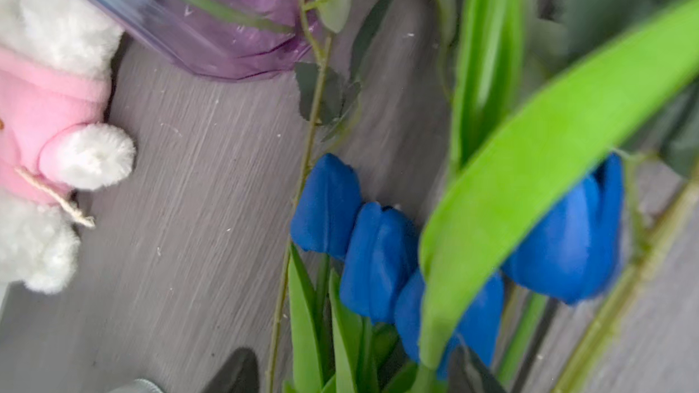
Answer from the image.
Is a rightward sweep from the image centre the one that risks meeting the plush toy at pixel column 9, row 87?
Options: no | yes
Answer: no
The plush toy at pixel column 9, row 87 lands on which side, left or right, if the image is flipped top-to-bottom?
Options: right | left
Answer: left
